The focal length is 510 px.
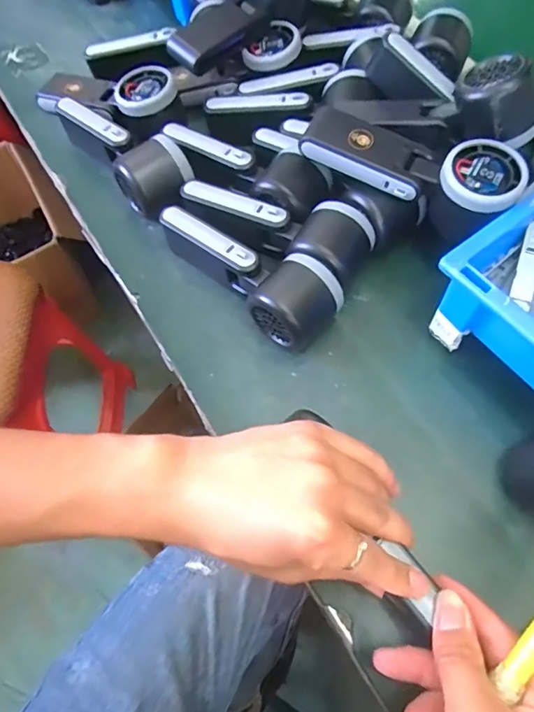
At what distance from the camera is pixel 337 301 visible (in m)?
0.388

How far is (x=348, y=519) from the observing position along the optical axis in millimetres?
261

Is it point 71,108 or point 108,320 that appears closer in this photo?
point 71,108

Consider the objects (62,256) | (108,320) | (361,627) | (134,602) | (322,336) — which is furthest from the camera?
(108,320)

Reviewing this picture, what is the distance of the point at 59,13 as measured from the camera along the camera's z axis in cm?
61.9

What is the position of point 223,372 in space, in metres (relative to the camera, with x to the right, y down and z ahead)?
(-0.035, 0.013, 0.406)

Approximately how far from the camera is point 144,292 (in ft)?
1.440

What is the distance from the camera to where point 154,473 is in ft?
0.903

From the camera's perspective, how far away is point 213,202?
1.455 ft

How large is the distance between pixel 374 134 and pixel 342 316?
14.3 centimetres

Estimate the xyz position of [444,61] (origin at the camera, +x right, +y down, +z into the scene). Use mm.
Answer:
(173, -285, 494)

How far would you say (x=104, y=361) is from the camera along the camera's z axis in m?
1.017

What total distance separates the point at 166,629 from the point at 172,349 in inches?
10.22

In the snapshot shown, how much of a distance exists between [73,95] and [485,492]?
521mm

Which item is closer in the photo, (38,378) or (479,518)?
(479,518)

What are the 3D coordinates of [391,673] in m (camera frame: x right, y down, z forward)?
(0.069, 0.175, 0.280)

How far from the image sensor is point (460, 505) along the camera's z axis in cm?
35.4

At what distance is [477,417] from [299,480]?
0.182 m

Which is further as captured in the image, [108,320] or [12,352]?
[108,320]

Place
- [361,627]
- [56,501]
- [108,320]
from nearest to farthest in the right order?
[56,501] → [361,627] → [108,320]

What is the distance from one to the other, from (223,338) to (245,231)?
0.345 feet

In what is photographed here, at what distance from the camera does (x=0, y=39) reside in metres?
0.596

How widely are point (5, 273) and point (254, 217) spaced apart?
50.9 cm
